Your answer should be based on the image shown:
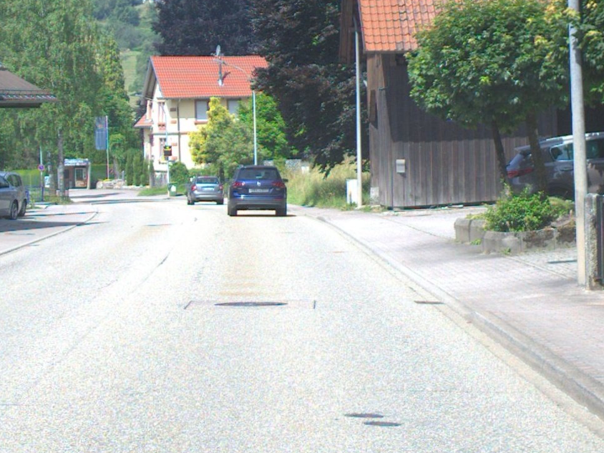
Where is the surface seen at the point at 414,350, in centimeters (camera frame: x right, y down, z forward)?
(93, 103, 1793)

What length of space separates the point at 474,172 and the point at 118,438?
49.4 m

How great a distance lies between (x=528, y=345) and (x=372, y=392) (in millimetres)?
3440

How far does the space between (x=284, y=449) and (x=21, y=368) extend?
4.97 m

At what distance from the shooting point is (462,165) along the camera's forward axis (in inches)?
2401

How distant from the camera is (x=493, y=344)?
60.5 ft

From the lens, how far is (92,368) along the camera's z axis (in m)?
16.0

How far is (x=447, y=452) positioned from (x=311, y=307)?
37.2ft

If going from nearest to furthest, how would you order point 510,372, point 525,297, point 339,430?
point 339,430 → point 510,372 → point 525,297

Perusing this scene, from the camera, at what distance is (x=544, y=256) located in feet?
101

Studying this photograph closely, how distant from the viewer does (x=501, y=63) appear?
104ft

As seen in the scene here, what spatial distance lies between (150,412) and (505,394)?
2623mm

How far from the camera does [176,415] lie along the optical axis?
13187 millimetres

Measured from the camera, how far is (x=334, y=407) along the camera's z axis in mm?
13685

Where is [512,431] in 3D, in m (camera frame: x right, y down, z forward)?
(1.23, 1.19, 12.61)

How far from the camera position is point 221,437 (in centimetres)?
1209

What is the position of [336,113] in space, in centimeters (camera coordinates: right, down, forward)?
(123, -401, 7626)

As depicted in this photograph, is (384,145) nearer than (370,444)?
No

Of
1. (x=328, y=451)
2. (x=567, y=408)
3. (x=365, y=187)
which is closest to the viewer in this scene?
(x=328, y=451)

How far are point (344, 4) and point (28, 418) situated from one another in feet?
207

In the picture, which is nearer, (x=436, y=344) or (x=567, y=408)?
(x=567, y=408)

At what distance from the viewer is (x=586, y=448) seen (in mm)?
11863
